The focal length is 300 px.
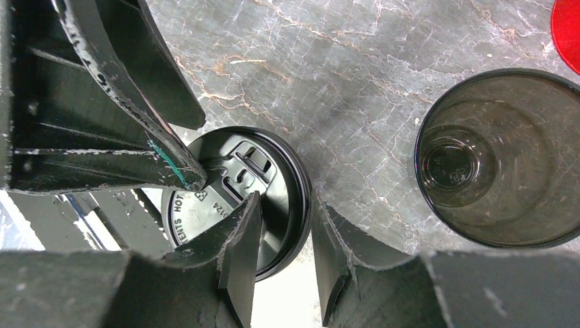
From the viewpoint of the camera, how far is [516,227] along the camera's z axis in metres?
0.161

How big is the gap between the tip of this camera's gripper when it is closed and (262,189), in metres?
0.016

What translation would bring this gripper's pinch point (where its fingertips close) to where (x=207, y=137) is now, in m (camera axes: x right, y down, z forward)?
(-0.045, -0.033, 0.022)

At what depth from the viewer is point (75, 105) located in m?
0.112

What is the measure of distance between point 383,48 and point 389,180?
0.362 ft

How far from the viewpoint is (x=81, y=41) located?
0.284 ft

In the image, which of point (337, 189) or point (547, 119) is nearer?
point (547, 119)

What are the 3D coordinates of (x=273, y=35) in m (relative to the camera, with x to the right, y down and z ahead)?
(-0.014, -0.118, 0.267)

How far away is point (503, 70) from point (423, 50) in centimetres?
10.8

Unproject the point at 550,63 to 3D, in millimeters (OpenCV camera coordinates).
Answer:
(199, -77, 223)

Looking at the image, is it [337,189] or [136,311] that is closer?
[136,311]

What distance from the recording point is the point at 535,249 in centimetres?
13.8

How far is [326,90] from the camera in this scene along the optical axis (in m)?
0.256

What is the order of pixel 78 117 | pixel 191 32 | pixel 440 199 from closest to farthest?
pixel 78 117 < pixel 440 199 < pixel 191 32

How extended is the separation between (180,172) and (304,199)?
6.6 cm

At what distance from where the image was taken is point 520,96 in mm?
161

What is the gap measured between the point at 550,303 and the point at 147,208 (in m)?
0.305

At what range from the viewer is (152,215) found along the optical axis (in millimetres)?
284

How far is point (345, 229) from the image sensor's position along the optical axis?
94 millimetres

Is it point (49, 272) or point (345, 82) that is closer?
point (49, 272)

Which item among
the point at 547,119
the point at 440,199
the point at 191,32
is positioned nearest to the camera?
the point at 547,119

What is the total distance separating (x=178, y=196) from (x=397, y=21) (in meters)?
0.222

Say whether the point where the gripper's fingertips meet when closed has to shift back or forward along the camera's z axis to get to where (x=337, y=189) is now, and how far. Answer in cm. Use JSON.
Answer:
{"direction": "forward", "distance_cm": 10.1}

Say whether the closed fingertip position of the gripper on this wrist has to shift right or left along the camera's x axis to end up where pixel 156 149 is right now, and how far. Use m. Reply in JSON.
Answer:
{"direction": "left", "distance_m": 0.059}

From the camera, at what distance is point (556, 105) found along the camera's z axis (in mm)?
152

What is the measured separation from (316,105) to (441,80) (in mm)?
103

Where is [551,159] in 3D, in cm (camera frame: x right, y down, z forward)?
(15.2, -0.3, 16.9)
